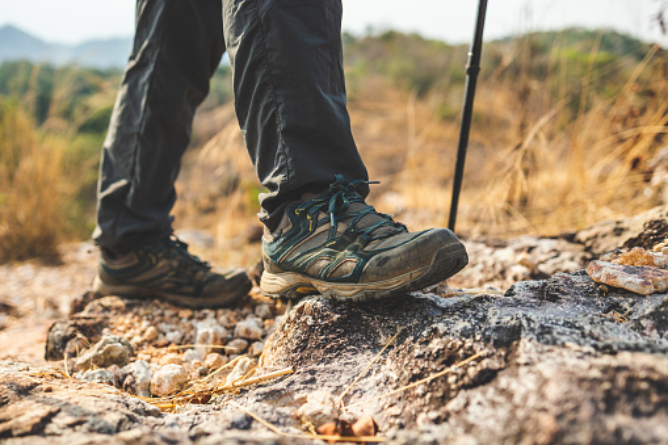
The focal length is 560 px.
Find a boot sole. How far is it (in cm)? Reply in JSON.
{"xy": [368, 289], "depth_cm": 70.1}
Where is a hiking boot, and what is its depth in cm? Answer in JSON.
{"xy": [352, 251], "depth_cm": 72.2}
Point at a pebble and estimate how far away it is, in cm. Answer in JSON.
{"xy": [106, 353], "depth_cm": 81.9}
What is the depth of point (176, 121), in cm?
97.1
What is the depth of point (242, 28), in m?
0.71
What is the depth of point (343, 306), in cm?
73.8
